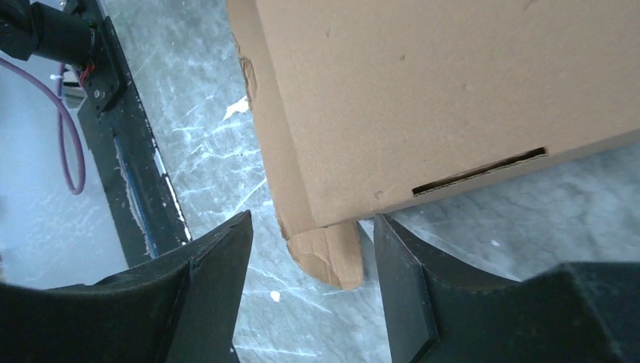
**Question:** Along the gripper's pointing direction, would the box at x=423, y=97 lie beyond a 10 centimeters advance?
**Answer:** No.

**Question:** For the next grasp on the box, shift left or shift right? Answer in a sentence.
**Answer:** To center on the box, the arm must translate right.

